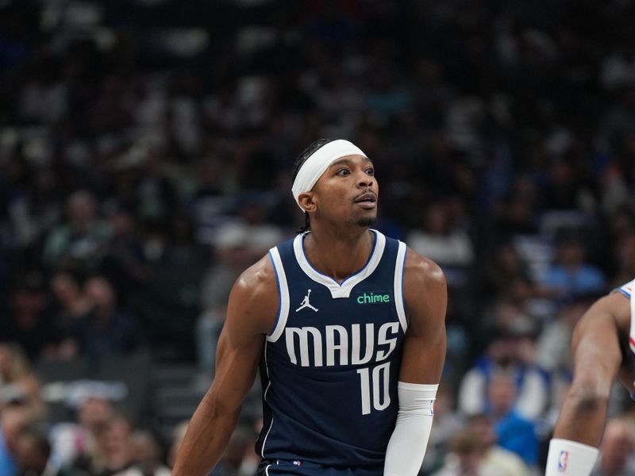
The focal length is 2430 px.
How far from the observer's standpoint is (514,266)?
23047 millimetres

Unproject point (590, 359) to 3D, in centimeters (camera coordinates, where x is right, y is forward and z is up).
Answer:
(90, 796, -40)

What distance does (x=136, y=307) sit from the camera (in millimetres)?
23469

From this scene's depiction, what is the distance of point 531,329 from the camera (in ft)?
70.6

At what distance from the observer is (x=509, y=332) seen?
21.2m

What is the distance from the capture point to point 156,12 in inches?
1364

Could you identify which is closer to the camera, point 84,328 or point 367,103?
point 84,328

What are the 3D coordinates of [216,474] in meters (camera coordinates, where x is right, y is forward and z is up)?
(-0.69, 16.66, -1.62)

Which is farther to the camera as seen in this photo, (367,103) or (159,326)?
(367,103)

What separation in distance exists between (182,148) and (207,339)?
6327 mm

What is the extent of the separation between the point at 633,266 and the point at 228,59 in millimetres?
10702

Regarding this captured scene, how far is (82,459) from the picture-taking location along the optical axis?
726 inches

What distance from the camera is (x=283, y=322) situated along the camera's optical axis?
945 cm

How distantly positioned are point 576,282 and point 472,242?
1.82 metres

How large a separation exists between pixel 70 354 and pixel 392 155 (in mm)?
6409

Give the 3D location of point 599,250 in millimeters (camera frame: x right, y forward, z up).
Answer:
(2825, 24344, -123)

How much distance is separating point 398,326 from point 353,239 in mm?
394

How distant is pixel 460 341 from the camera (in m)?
21.9

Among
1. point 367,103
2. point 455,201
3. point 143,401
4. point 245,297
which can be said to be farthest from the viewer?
point 367,103

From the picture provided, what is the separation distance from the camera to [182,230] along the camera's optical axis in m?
24.3

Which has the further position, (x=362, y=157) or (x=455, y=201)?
(x=455, y=201)

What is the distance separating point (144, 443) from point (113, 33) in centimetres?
1646

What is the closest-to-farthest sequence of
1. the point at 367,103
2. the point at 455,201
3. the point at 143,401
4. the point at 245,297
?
the point at 245,297
the point at 143,401
the point at 455,201
the point at 367,103
